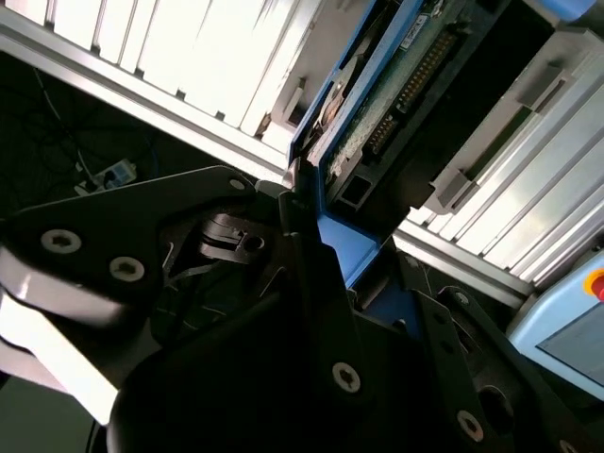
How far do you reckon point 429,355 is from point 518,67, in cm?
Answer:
Approximately 8.1 cm.
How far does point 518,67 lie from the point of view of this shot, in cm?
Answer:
I'd estimate 10.1 cm.
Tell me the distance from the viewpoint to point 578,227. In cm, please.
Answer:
Its depth is about 40.0 cm.
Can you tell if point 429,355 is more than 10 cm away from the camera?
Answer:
no
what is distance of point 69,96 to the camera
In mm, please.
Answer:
It's 1182 mm away.
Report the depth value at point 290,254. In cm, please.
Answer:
The camera is 9.4 cm from point 290,254.
